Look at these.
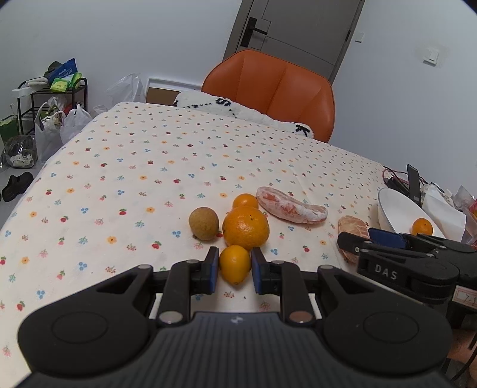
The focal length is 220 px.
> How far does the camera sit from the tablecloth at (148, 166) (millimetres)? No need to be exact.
241
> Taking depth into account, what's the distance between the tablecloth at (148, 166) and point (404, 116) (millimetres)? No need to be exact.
1292
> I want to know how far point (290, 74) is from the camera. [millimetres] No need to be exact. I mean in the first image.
717
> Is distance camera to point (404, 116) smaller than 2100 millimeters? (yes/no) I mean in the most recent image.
yes
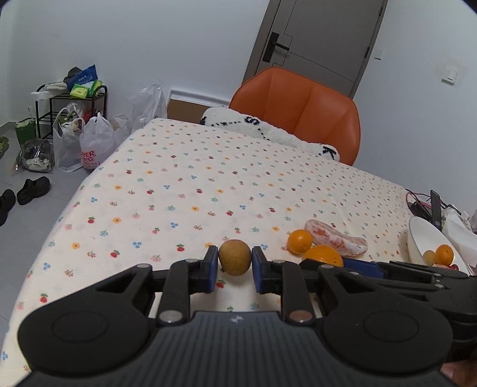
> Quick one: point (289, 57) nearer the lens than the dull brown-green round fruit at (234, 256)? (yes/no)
no
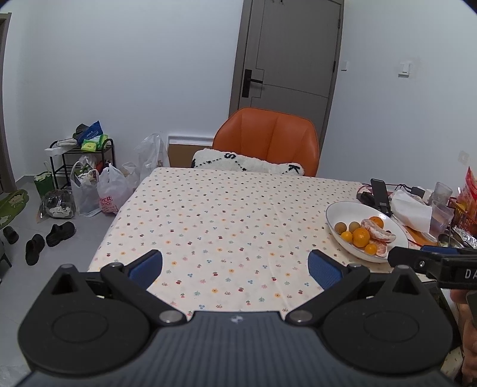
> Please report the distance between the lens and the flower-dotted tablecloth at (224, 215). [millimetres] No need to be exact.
465
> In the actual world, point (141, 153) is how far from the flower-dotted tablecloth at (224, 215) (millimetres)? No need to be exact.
1330
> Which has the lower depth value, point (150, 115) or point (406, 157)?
point (406, 157)
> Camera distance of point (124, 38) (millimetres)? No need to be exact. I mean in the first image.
1113
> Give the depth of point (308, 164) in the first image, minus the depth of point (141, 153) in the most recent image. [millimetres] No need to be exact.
-1165
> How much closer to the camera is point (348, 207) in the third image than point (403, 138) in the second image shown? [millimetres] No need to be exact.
523
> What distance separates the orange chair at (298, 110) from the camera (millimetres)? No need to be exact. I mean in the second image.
758
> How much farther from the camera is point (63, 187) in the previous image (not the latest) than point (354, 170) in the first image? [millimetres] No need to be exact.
659
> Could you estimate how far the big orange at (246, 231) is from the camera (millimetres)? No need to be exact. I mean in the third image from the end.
172
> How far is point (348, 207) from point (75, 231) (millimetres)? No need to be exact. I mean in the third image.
1713
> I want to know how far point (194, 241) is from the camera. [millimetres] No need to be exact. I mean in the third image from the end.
183
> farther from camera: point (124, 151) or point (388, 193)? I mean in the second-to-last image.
point (388, 193)
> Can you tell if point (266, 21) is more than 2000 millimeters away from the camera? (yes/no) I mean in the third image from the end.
no
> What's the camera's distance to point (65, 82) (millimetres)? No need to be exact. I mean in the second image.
1110
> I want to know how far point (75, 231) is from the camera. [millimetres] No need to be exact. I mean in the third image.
1330
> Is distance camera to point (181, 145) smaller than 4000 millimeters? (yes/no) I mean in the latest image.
yes
